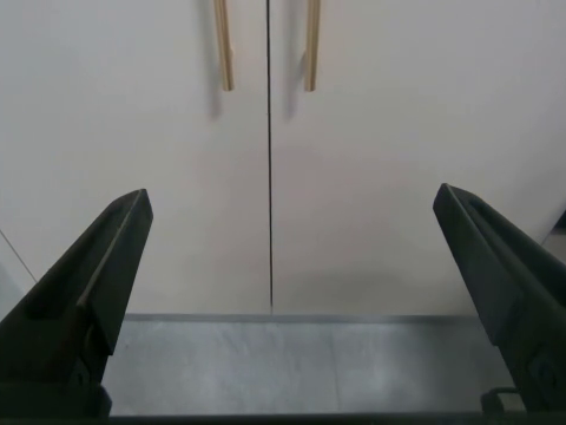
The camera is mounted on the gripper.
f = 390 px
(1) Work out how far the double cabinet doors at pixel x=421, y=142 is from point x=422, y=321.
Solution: 49.2 centimetres.
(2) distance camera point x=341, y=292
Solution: 63.3 centimetres.
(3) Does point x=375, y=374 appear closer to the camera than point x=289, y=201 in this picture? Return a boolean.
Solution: False
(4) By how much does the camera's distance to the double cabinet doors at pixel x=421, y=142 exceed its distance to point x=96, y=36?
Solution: 9.4 centimetres.
